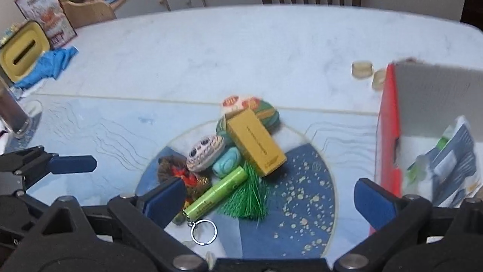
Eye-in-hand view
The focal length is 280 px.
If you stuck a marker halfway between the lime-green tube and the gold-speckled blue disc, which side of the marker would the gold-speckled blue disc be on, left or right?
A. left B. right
B
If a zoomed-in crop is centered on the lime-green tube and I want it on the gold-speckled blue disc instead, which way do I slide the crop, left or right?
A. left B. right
B
